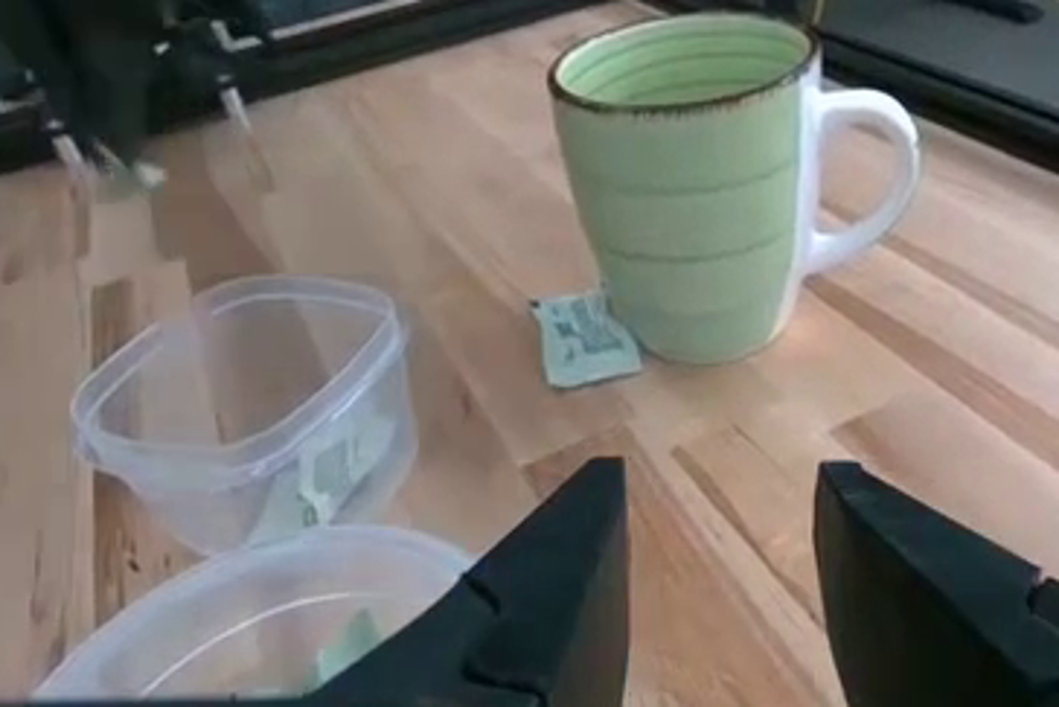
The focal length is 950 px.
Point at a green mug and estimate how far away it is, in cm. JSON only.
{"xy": [705, 184], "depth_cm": 28.5}
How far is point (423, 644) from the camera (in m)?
0.065
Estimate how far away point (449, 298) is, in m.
0.403
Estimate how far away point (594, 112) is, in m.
0.278
